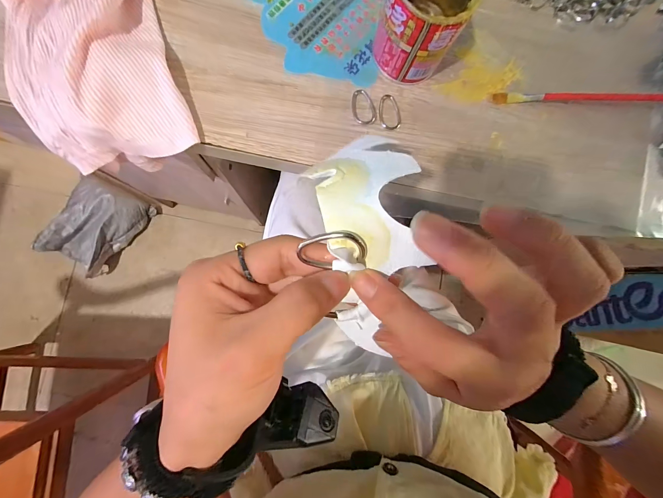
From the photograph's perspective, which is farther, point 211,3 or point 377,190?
point 211,3

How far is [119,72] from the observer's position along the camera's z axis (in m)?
0.227

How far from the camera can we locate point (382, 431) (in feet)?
1.021

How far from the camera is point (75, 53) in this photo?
213 mm

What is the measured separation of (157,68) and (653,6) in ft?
1.616

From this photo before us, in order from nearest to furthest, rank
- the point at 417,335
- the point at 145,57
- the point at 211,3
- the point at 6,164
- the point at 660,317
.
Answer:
the point at 417,335 → the point at 145,57 → the point at 211,3 → the point at 660,317 → the point at 6,164

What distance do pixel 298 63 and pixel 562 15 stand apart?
276 mm

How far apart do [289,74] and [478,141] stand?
0.617 feet

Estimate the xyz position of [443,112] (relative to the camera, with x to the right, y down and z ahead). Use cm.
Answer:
(10.7, -13.0, 27.8)

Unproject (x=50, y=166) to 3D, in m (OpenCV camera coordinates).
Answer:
(-0.859, -0.251, 0.890)

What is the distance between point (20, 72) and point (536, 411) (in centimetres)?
44.8

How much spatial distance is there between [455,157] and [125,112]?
28.5 cm

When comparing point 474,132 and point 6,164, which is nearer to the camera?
point 474,132

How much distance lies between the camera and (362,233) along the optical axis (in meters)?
0.120

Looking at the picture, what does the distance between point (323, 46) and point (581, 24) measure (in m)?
0.267

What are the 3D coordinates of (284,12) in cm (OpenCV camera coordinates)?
(-4.3, -21.7, 26.7)

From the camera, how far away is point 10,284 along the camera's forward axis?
874mm

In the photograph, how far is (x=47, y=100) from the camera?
0.727ft

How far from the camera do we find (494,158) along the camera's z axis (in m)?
0.280

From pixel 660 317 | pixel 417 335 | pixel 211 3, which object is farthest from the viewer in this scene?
pixel 660 317

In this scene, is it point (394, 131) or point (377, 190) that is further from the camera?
point (394, 131)

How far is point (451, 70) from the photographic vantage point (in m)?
0.284

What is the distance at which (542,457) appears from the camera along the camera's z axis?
1.090ft
